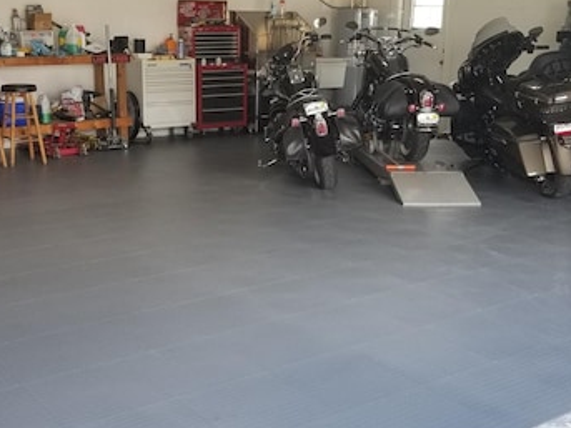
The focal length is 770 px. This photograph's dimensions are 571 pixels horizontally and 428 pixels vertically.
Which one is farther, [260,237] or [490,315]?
[260,237]

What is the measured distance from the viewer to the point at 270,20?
9.37 m

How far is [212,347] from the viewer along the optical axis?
3.38 m

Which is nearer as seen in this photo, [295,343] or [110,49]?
[295,343]

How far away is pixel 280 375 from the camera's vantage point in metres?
3.14

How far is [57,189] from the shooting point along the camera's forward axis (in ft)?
20.5

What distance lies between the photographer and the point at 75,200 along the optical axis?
5877mm

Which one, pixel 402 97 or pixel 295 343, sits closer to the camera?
pixel 295 343

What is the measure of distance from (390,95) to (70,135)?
341 centimetres

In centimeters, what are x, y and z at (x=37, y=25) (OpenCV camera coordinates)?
(-260, -197, 786)

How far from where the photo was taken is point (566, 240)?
5181 mm

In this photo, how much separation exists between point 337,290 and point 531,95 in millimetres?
2918

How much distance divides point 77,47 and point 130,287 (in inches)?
185

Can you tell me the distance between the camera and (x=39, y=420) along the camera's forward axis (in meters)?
2.73

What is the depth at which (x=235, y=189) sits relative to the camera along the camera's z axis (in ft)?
21.0

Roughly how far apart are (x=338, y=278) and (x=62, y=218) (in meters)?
2.16

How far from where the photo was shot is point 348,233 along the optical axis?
518cm

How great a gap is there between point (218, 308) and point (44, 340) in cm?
86

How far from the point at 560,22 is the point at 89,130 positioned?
522 cm

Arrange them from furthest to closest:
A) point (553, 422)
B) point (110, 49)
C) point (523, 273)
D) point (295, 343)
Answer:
1. point (110, 49)
2. point (523, 273)
3. point (295, 343)
4. point (553, 422)

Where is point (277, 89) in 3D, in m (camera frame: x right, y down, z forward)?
(-0.08, -1.21, 7.43)

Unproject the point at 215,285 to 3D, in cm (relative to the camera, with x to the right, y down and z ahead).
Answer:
(-38, 38, 413)

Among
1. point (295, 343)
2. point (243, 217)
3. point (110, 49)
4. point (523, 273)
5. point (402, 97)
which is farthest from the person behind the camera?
point (110, 49)
